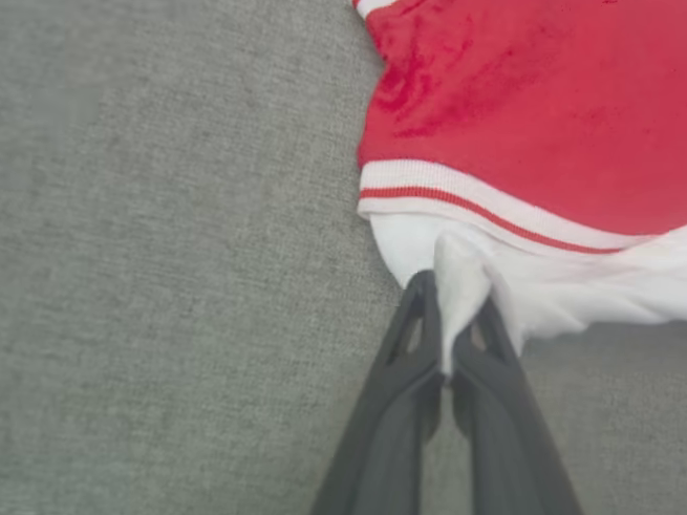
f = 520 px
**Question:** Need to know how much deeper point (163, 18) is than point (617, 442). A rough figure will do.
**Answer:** 3 cm farther.

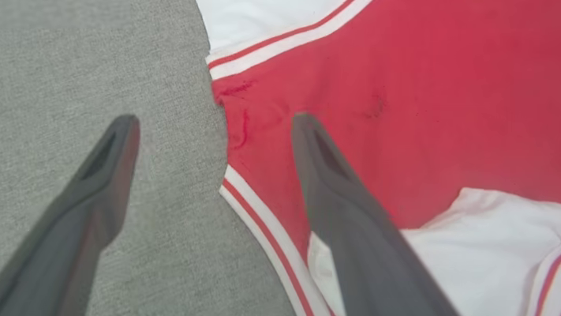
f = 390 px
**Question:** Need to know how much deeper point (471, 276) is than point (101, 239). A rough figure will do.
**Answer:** 13 cm farther.

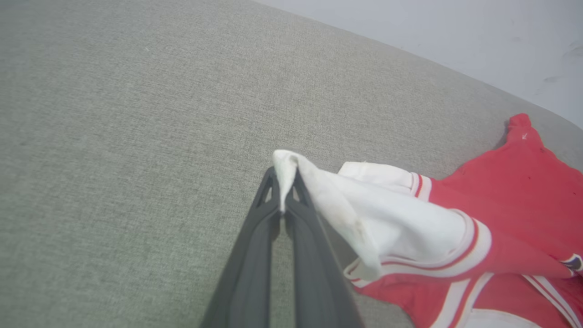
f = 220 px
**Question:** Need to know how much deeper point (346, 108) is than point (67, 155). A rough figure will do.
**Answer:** 9 cm farther.

